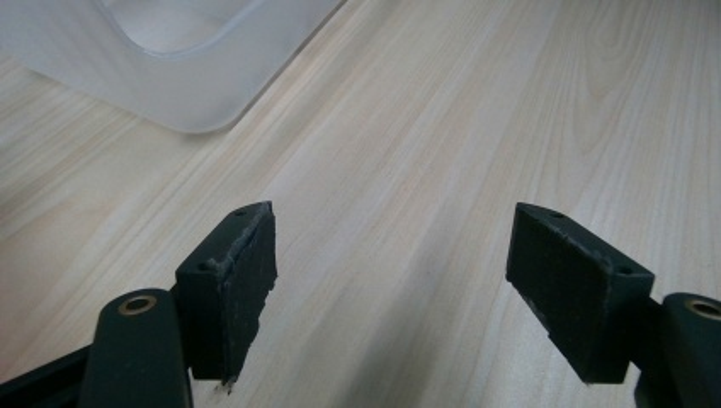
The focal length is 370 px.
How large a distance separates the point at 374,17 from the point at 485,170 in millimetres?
126

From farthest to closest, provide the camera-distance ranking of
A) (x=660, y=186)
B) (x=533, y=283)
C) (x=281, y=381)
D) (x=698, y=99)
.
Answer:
(x=698, y=99) > (x=660, y=186) > (x=281, y=381) > (x=533, y=283)

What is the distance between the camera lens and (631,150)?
0.183 meters

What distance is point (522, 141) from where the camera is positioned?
7.19 inches

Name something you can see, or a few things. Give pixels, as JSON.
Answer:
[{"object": "tub", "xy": [179, 51]}]

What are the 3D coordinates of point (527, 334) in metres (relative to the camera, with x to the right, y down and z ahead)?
(0.062, 0.048, 0.136)

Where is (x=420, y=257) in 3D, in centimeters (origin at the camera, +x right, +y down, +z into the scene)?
(2.4, 2.2, 15.0)

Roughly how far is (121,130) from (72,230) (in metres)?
0.054

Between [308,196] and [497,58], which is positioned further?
[497,58]

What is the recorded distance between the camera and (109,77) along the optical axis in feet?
0.496

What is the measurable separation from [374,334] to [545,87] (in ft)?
0.535

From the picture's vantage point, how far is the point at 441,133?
0.183 metres

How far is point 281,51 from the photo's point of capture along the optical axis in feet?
0.615

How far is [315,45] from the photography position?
21.4 cm

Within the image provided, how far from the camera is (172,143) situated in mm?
174

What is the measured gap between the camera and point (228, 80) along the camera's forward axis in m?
0.154

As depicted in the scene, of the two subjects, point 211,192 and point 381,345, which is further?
point 211,192

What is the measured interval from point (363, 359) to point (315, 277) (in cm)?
3.5
